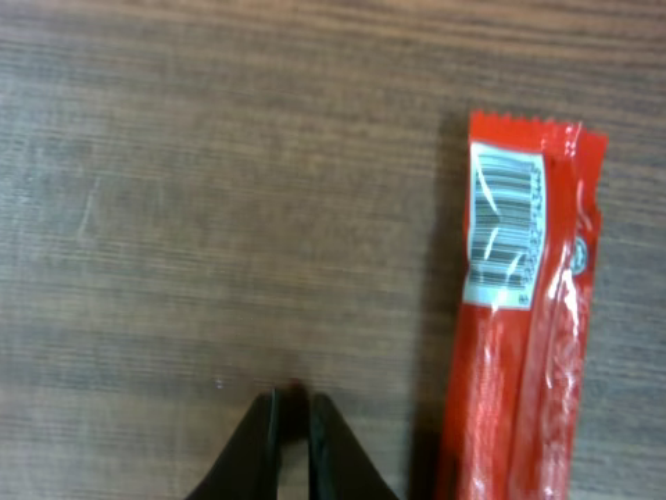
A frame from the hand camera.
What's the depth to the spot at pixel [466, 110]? 10.2 cm
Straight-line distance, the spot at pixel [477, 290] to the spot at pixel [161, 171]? 7.0 cm
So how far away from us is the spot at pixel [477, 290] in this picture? 9.4 cm
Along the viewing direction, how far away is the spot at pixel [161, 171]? 9.3 cm
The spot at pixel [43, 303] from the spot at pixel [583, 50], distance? 13.1 cm
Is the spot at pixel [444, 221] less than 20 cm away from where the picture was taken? yep
